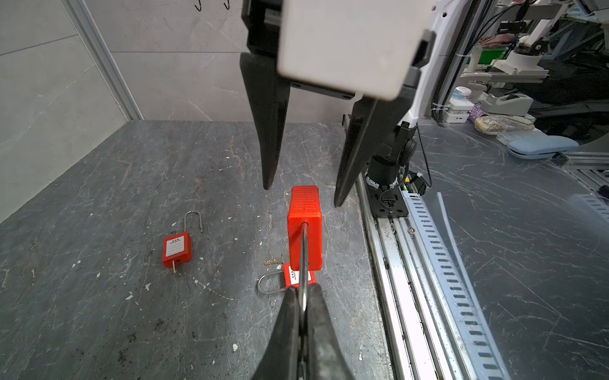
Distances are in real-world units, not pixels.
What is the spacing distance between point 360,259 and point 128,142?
694 millimetres

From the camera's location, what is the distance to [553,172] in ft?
1.688

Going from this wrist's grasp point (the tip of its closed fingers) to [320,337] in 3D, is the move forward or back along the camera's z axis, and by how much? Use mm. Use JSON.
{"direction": "back", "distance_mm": 28}

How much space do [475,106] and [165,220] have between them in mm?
930

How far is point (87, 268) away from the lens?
1.153 ft

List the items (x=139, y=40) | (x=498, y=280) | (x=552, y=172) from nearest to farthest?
(x=498, y=280) → (x=552, y=172) → (x=139, y=40)

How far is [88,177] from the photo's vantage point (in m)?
0.510

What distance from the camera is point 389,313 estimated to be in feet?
1.005

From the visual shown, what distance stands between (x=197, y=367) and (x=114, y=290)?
0.591 ft

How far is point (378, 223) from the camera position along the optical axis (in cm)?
41.7

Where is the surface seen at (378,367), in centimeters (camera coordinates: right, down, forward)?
(9.2, 21.7, 26.3)

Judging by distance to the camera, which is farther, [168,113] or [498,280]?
[168,113]

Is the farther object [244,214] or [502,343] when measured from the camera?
[244,214]

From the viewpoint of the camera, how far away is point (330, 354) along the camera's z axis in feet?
0.204

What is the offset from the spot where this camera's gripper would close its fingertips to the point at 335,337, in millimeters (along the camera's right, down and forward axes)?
(11, -3, -25)

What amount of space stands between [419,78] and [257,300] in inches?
12.84

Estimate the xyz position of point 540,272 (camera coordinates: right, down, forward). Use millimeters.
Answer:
(382, 140, 344)

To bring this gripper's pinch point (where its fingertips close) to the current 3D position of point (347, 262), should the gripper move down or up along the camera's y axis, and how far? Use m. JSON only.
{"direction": "down", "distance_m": 0.078}

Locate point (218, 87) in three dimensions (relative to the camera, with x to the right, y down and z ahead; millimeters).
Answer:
(-283, -285, 705)

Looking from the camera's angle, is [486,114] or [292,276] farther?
[486,114]

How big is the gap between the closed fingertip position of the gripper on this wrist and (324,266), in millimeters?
276

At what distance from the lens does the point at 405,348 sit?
0.280 metres

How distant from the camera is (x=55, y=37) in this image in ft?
1.719

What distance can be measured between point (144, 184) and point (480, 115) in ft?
3.148

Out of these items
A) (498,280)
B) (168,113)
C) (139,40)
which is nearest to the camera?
(498,280)

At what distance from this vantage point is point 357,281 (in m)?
0.337

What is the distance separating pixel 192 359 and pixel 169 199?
0.977 ft
